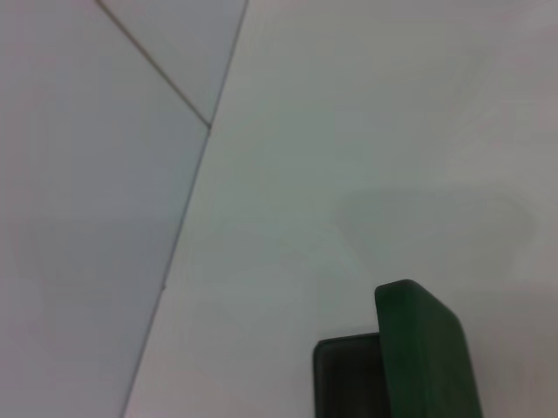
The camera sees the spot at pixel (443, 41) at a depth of 38.0cm.
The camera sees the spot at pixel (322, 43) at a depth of 43.7cm.
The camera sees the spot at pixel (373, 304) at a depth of 30.6cm.
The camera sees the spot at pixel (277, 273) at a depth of 34.6cm.
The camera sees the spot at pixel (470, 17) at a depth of 37.9cm.
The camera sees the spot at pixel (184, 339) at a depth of 35.3cm.
